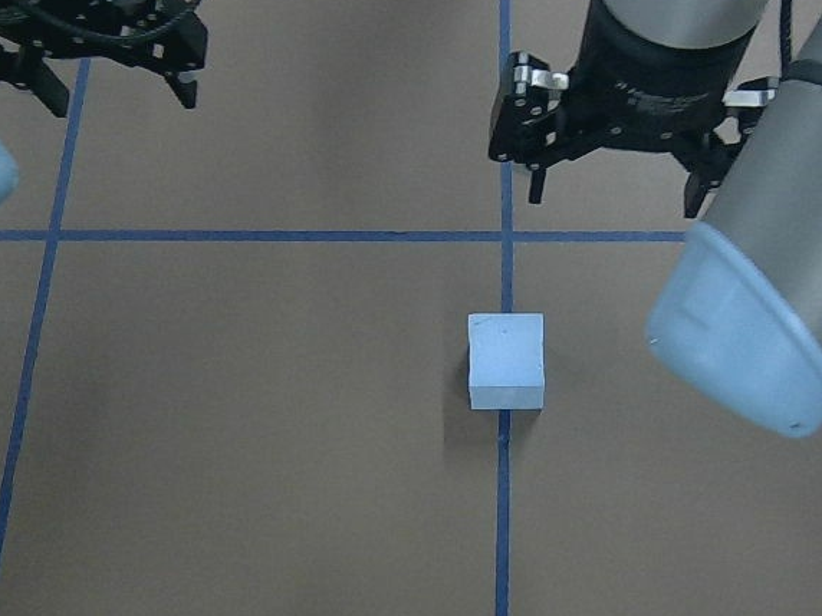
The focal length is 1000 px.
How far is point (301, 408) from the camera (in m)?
0.843
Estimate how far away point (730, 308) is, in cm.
33.1
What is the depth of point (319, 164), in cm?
92.6
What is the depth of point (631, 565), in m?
0.795
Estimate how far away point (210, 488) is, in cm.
81.8
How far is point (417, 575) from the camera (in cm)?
79.2
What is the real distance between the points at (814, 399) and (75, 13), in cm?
47.3
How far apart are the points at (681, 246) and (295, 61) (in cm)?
41.2
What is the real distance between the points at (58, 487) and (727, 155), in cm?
59.8
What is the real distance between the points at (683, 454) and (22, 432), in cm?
54.4
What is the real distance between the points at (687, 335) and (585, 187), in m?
0.600
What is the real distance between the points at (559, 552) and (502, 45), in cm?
49.3
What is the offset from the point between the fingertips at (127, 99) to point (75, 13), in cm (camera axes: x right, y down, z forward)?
1.9, -1.8, -12.1
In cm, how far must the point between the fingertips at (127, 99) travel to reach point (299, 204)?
22.9
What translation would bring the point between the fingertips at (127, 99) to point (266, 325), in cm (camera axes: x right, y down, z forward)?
5.1, 15.0, 17.3
